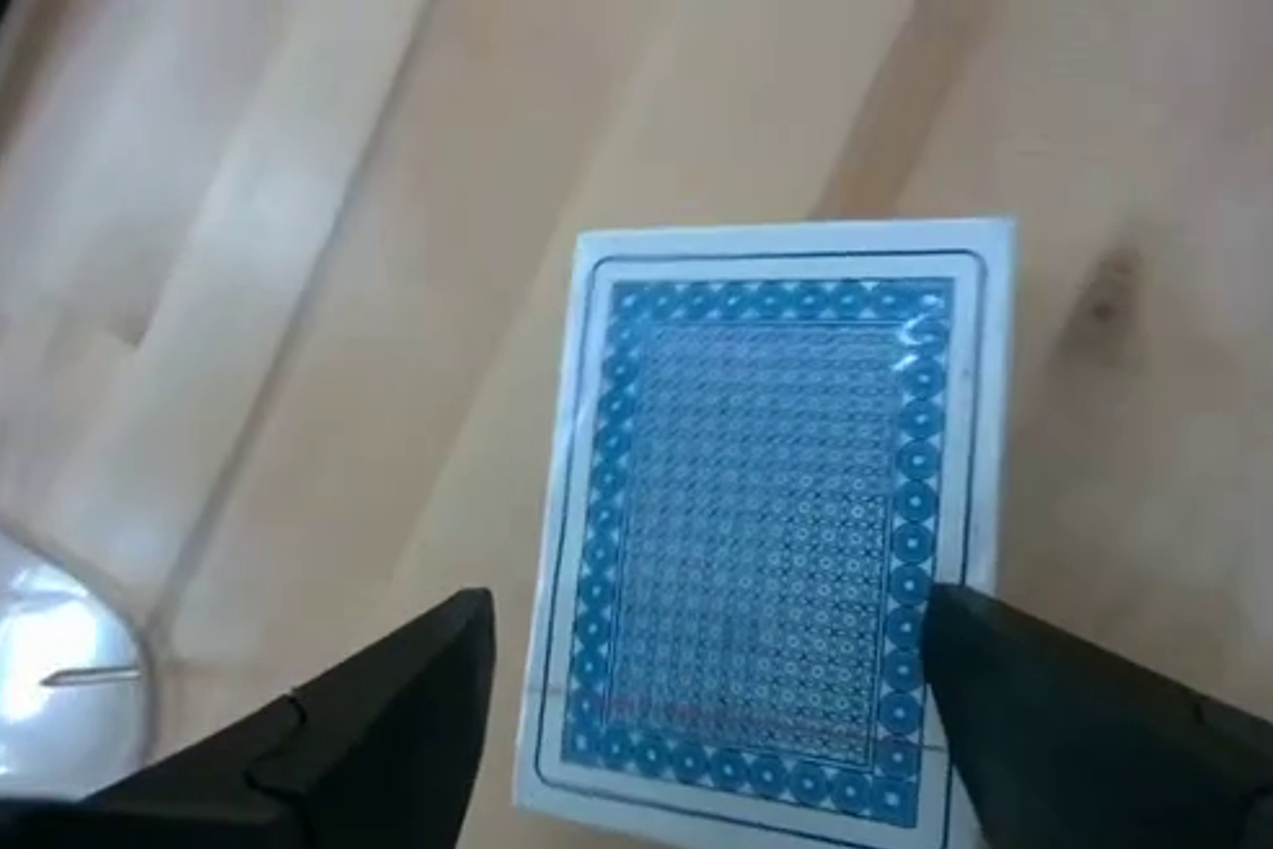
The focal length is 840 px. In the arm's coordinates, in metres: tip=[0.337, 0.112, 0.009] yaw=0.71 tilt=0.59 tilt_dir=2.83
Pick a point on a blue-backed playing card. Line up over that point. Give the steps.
Blue-backed playing card: at (774, 480)
Spot straight below the gripper: (727, 618)
Gap right in the picture ≈ 0.006 m
Gap up in the picture ≈ 0.018 m
Picture right, in the arm's axes = (cos(yaw), sin(yaw)) = (cos(0.71), sin(0.71)) = (0.758, 0.652)
Picture up, in the arm's axes = (-sin(yaw), cos(yaw)) = (-0.652, 0.758)
Move = gap right × picture right + gap up × picture up = 0.006 × (0.758, 0.652) + 0.018 × (-0.652, 0.758) = (-0.007, 0.018) m
New position = tip + move = (0.337, 0.112) + (-0.007, 0.018) = (0.330, 0.130) m
Distance to move = √((-0.007)² + 0.018²) = 0.019 m
Lined up already (within 0.02 m)? 0.019 < 0.02, so yes
